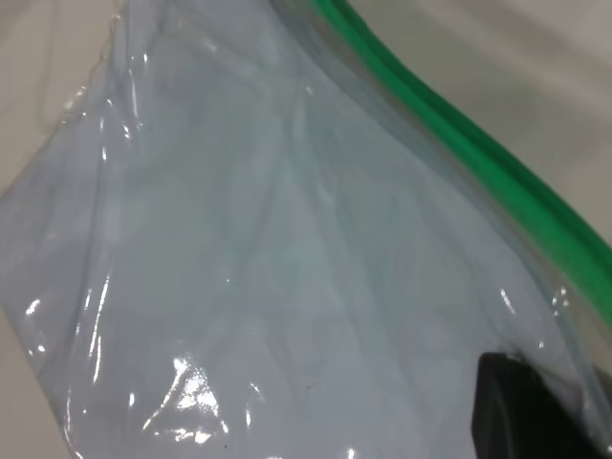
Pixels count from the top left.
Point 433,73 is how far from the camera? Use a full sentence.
Looking through the camera, point 433,73 is about 236 millimetres away.
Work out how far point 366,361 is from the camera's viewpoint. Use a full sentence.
Looking through the camera, point 366,361 is about 220 millimetres away.
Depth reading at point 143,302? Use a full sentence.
Point 143,302 is at a depth of 274 millimetres.
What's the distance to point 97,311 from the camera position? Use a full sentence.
Point 97,311 sits 283 millimetres from the camera.
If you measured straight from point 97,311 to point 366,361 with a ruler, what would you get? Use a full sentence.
The distance separating point 97,311 and point 366,361 is roughly 139 millimetres.
